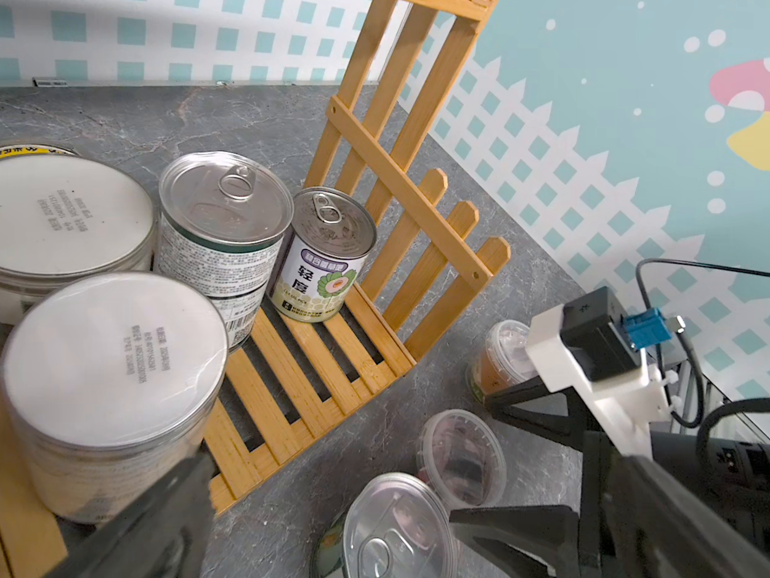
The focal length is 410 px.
Centering the claw on the white-lidded jar at (44, 221) means moving it 18.1 centimeters to the left and 0.7 centimeters up.
Centering the claw on the white-lidded can at (225, 201) means moving it 10.8 centimeters to the left and 0.1 centimeters up.
The forward distance from the fingertips along the gripper's axis to the white-lidded can at (225, 201) is 17.2 centimeters.
Measured along the approach axis, the fingertips are short of the white-lidded jar at (44, 221) by 12.8 centimeters.
